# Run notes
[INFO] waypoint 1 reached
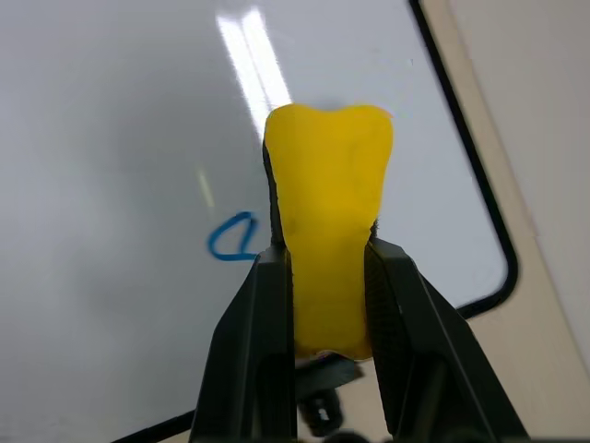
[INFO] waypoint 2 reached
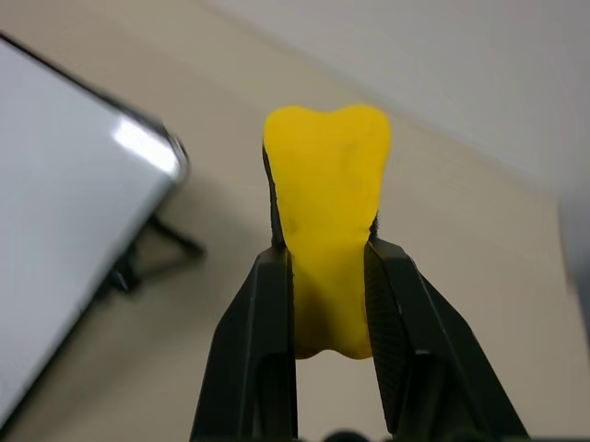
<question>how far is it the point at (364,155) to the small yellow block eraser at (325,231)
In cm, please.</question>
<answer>Approx. 2.4 cm.</answer>
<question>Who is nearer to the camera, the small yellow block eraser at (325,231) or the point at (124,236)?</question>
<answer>The small yellow block eraser at (325,231).</answer>
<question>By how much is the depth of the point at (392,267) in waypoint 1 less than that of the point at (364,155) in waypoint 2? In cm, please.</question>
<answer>2.4 cm.</answer>
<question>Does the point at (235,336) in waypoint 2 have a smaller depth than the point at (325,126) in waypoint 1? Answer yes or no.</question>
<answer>Yes.</answer>
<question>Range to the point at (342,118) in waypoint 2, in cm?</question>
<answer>Approx. 10.2 cm.</answer>
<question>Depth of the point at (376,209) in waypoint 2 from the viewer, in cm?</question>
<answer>Approx. 9.7 cm.</answer>
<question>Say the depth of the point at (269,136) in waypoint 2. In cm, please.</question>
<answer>Approx. 10.1 cm.</answer>
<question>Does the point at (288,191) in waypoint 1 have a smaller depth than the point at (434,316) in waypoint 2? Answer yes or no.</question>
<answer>No.</answer>
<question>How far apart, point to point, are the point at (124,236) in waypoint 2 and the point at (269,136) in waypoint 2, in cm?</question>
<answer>Approx. 14.8 cm.</answer>
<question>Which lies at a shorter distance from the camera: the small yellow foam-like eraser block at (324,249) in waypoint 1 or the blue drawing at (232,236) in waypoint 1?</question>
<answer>The small yellow foam-like eraser block.</answer>
